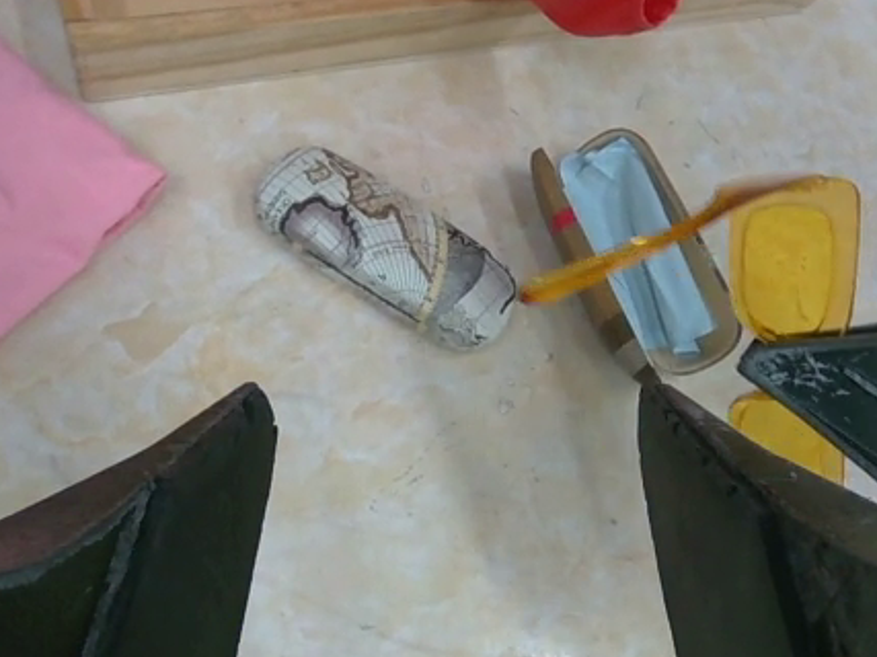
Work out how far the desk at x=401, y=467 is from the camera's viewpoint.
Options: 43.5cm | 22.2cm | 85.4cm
43.5cm
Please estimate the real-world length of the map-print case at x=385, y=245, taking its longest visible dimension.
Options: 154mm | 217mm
154mm
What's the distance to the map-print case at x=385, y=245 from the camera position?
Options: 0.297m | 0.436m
0.436m
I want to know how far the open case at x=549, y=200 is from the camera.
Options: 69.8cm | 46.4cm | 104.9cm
46.4cm
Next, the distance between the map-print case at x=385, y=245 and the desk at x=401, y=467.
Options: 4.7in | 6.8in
4.7in
